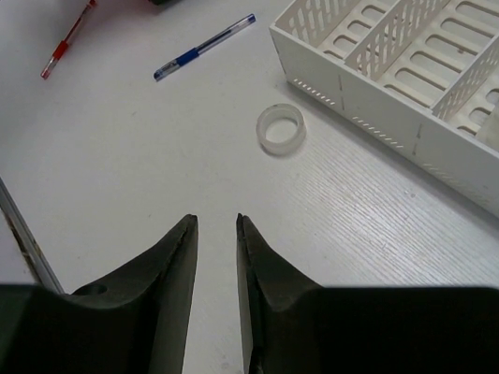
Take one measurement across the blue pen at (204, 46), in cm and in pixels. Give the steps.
Actual size ≈ 14.9 cm
Edge pixels: (155, 77), (254, 16)
Apparent size = √((254 - 155)² + (77 - 16)²) = 116 px
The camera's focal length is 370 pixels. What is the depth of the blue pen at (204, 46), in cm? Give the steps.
Distance from the camera = focal length × actual size / apparent size = 370 × 14.9 / 116 = 47.5 cm
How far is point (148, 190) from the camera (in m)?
0.43
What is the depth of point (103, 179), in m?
0.46
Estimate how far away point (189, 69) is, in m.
0.47
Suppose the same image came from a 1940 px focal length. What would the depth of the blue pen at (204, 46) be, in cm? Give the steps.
Distance from the camera = focal length × actual size / apparent size = 1940 × 14.9 / 116 = 249.2 cm
